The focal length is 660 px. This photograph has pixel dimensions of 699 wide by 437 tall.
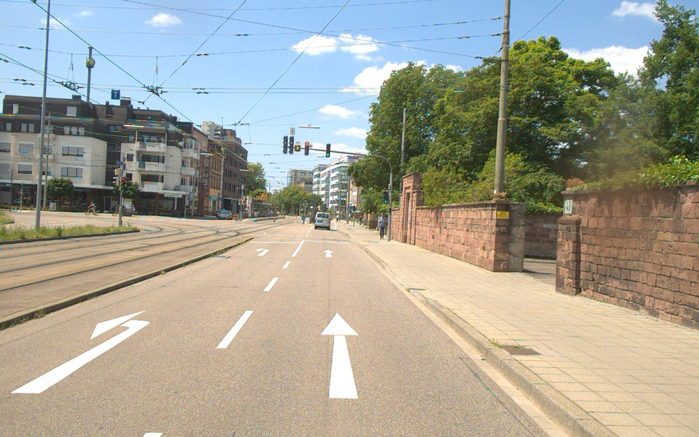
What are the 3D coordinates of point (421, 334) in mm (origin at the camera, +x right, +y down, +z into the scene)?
(944, 1448, 8615)

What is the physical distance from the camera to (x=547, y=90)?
138 feet

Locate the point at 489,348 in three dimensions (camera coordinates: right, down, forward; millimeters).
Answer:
(1591, 1406, 7521)

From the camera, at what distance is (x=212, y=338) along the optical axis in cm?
819

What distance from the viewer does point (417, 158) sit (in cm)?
4862

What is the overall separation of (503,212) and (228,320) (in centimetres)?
1125

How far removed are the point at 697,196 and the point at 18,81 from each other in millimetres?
22188

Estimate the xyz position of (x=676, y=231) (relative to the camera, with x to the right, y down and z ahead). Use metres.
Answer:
(4.89, 0.19, 9.91)

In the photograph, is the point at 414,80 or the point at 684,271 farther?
the point at 414,80

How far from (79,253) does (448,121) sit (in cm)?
3385

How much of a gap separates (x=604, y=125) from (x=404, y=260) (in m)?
33.7

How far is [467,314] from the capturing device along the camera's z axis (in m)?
9.74

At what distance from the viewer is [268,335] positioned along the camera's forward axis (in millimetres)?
8451

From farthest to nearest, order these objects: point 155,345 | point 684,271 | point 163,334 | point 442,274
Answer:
point 442,274, point 684,271, point 163,334, point 155,345

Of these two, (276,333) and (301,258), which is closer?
(276,333)

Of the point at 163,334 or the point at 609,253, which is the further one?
the point at 609,253

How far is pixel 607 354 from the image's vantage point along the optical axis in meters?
6.98

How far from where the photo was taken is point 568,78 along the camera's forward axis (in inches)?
1767

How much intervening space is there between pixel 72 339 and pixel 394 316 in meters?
4.57

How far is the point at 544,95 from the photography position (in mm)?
41093

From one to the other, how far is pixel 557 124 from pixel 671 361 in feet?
116

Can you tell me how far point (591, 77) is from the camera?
155 feet

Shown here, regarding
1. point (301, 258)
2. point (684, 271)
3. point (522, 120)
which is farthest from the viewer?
point (522, 120)
